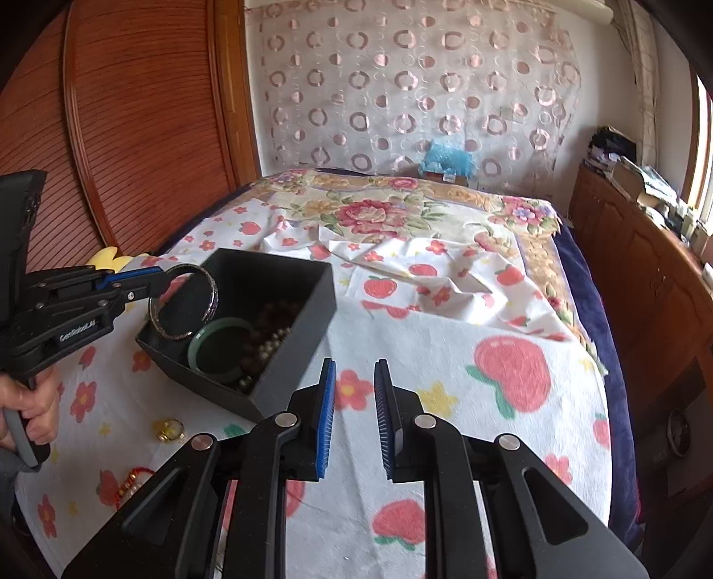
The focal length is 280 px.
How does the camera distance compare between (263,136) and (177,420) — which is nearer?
(177,420)

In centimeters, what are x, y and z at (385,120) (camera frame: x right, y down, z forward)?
(20.6, -123.9, 159.4)

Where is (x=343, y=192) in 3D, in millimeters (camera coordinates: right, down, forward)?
(-53, -481, 1160)

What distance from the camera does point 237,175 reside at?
1.194 metres

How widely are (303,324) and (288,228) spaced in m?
0.812

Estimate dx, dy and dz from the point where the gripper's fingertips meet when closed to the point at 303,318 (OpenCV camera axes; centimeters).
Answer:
(-3.6, -2.4, 5.4)

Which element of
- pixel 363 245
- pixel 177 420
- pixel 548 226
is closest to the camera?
pixel 177 420

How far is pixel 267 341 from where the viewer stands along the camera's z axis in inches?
8.50

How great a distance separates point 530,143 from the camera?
1323mm

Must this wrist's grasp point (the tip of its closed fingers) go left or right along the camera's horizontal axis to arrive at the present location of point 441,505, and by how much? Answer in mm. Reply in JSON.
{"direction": "right", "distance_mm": 18}

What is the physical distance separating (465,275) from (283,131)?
1926mm

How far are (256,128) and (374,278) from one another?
1.969m

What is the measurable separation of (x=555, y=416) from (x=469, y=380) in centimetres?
8.5

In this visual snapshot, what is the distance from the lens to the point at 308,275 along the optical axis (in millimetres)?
226

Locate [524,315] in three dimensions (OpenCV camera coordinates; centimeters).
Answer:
(33.6, 2.9, 47.0)

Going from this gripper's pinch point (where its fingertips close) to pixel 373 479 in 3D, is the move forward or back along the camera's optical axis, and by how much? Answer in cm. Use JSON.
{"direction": "forward", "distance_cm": 2.1}

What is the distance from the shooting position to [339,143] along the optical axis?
1803 mm

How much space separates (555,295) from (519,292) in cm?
23.9

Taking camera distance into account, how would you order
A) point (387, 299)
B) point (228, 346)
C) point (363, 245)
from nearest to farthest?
point (228, 346), point (387, 299), point (363, 245)

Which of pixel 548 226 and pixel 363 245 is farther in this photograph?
pixel 548 226

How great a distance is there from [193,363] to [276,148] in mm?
2215

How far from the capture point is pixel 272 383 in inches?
6.18

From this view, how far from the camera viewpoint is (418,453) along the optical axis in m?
0.069

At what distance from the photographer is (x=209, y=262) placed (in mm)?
240

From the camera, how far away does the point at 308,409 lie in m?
0.086

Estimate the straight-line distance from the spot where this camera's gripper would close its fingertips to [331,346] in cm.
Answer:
10.4

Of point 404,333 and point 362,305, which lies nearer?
point 404,333
